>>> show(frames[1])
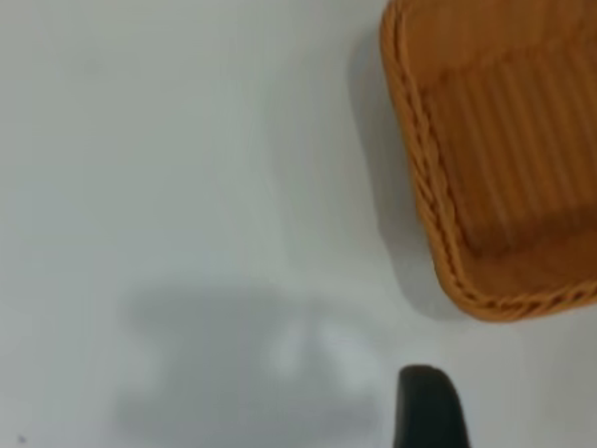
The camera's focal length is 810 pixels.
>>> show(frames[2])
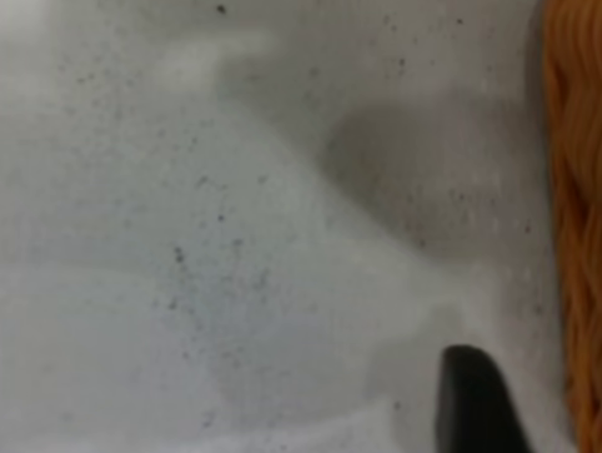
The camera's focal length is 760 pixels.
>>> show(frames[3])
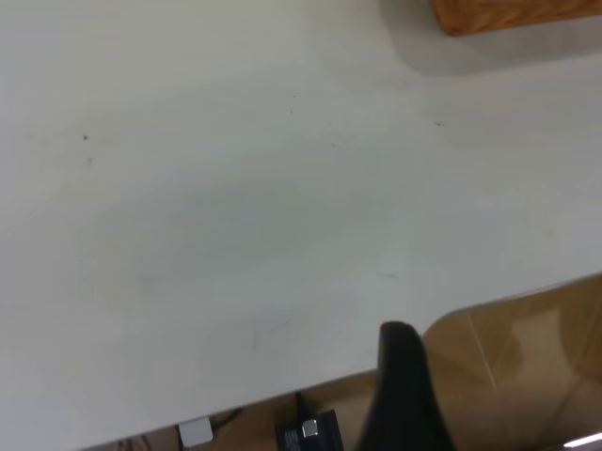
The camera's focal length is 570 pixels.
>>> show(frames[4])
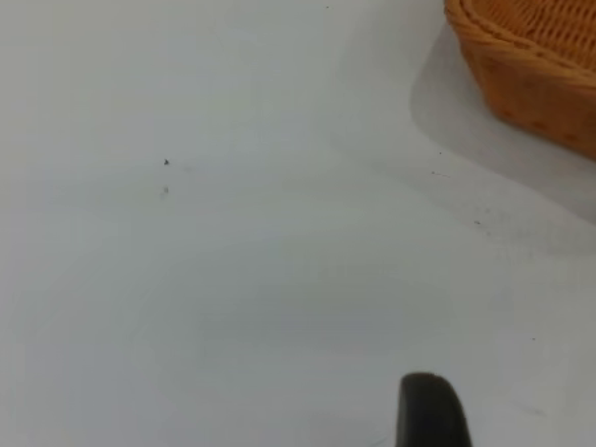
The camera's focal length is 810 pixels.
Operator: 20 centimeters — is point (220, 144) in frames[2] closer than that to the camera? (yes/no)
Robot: Yes.
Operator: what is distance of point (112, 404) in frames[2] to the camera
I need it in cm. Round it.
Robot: 15
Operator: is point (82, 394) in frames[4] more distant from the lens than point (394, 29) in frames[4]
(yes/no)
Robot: No.
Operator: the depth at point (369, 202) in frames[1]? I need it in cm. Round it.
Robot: 55
